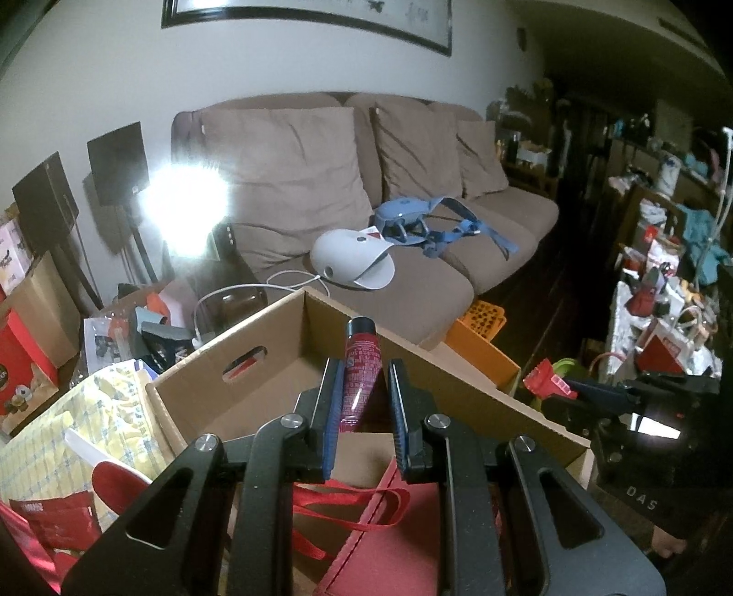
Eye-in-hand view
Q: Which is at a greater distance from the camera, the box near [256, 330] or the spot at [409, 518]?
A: box near [256, 330]
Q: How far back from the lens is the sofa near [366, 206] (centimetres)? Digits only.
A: 97.1
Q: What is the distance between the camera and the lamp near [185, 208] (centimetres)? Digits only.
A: 44.1
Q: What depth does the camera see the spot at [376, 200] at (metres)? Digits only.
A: 1.101
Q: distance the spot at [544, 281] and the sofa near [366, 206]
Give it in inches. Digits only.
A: 48.5
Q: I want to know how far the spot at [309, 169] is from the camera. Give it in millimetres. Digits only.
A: 806
